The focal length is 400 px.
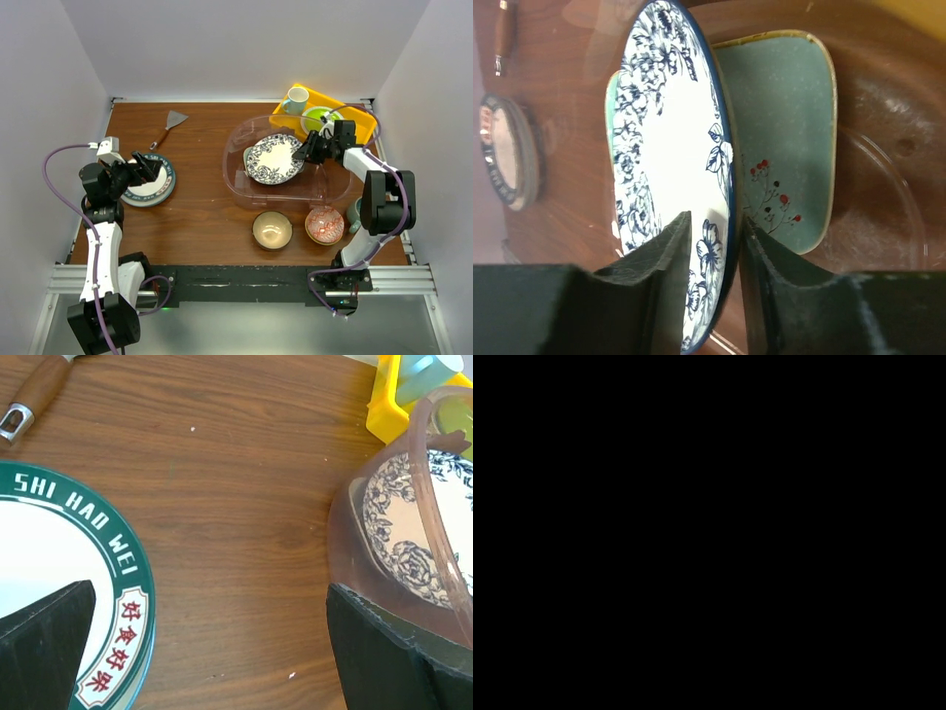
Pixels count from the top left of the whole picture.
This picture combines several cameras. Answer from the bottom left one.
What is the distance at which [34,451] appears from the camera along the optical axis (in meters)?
0.339

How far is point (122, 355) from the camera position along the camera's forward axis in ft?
1.408

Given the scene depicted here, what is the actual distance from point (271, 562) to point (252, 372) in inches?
10.40

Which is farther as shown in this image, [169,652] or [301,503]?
[301,503]

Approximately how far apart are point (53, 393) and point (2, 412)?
0.046m

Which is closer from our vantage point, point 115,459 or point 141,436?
point 115,459

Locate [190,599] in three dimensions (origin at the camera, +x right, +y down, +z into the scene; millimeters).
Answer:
(-41, 59, 358)

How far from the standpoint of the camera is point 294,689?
375mm

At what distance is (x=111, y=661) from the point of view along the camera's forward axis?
275mm

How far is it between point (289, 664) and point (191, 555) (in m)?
0.139

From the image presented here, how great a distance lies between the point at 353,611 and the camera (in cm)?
11.7

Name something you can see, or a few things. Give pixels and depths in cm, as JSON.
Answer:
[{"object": "green-rimmed plate", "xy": [19, 575], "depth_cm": 27.7}]

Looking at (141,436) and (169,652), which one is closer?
(169,652)

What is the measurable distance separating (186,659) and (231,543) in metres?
0.123

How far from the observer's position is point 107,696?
10.16 inches

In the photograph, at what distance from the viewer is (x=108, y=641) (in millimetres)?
282

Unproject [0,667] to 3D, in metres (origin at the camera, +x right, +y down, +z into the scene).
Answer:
(-0.051, 0.029, 0.086)

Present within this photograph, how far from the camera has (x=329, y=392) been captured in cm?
59.6
